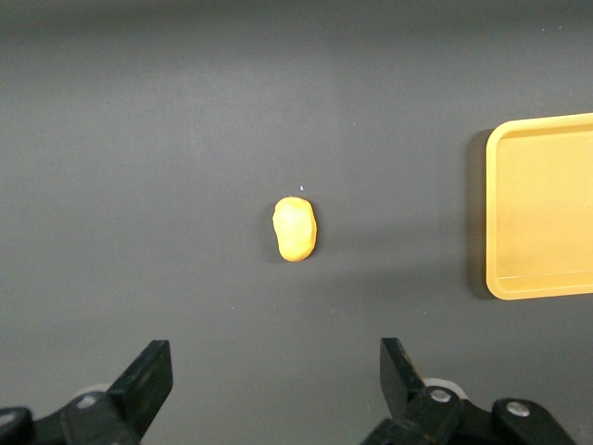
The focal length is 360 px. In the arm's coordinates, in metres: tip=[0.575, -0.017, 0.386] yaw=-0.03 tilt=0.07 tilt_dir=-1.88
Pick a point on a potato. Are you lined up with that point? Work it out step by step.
Potato: pixel (294, 229)
Going straight down, the gripper lands at: (296, 233)
Offset right in the picture ≈ -0.003 m
Offset up in the picture ≈ 0.005 m
Picture right, in the arm's axes = (cos(yaw), sin(yaw)) = (cos(-0.03), sin(-0.03)) = (1.000, -0.030)
Picture up, in the arm's axes = (-sin(yaw), cos(yaw)) = (0.030, 1.000)
Move = offset right × picture right + offset up × picture up = -0.003 × (1.000, -0.030) + 0.005 × (0.030, 1.000) = (-0.003, 0.005) m
Target = tip + move = (0.575, -0.017) + (-0.003, 0.005) = (0.572, -0.012) m
Distance to move = √((-0.003)² + 0.005²) = 0.006 m
Lined up (within 0.02 m)? 0.006 < 0.02, so yes
